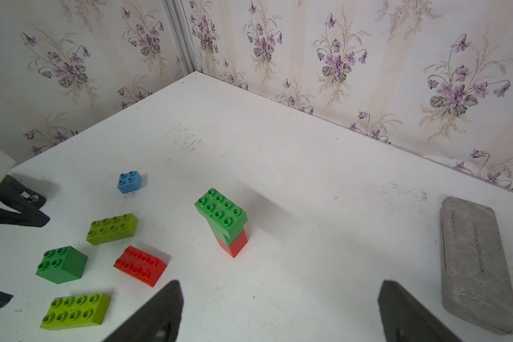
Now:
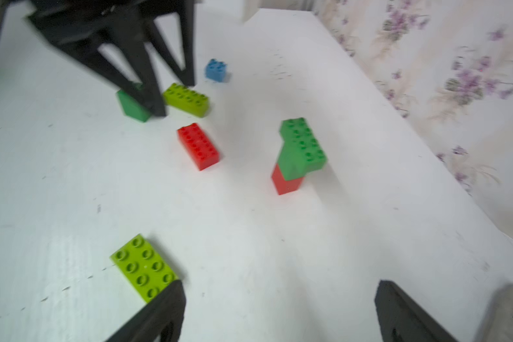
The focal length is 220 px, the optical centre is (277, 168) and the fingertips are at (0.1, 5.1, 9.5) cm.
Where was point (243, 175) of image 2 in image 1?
[196, 262]
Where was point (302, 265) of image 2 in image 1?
[280, 306]
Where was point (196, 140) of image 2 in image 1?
[135, 263]
